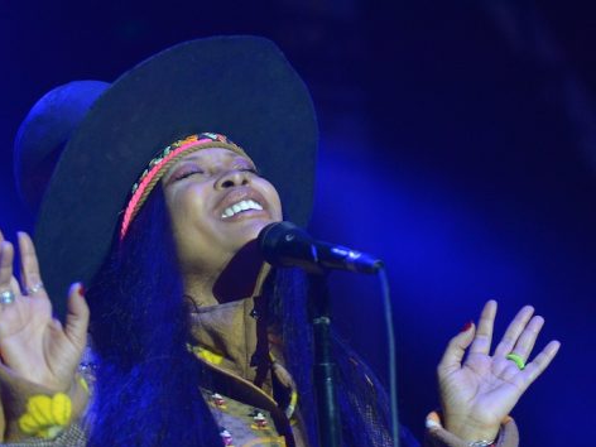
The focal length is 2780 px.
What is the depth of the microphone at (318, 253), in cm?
285.7
